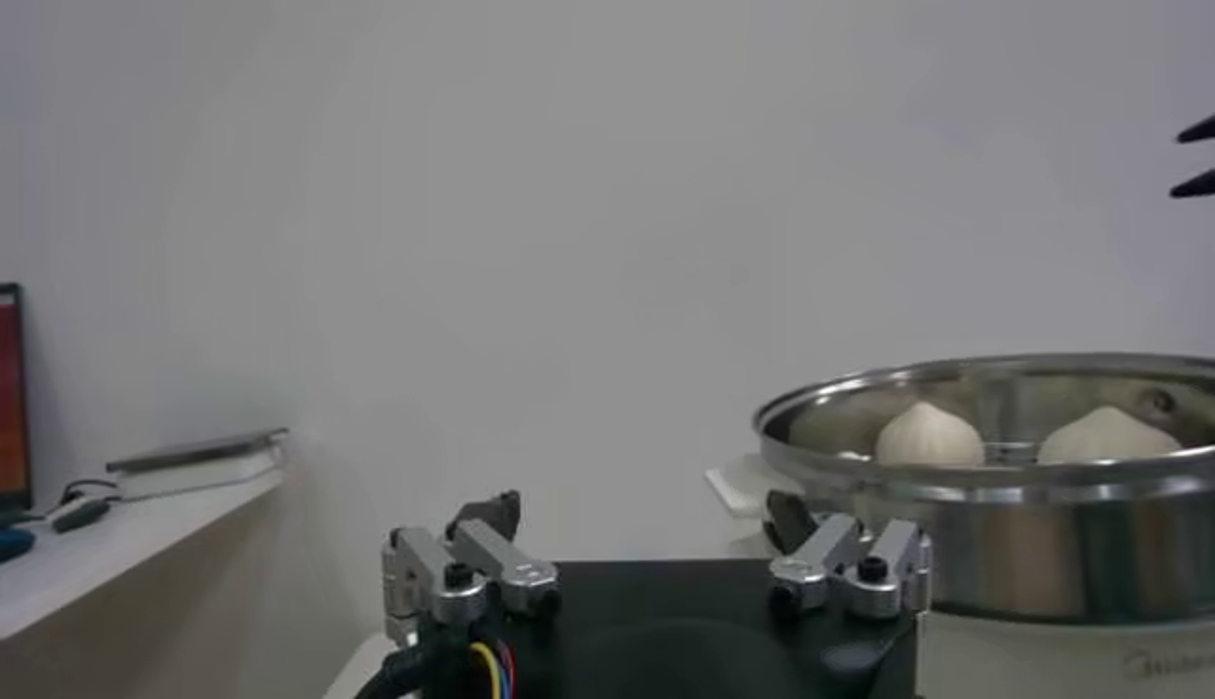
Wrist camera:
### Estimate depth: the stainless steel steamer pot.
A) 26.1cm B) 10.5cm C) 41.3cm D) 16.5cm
A

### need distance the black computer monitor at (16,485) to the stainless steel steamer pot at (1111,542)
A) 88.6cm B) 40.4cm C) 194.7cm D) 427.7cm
A

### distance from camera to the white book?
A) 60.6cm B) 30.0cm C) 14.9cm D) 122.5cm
A

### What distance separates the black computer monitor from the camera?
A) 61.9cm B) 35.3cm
A

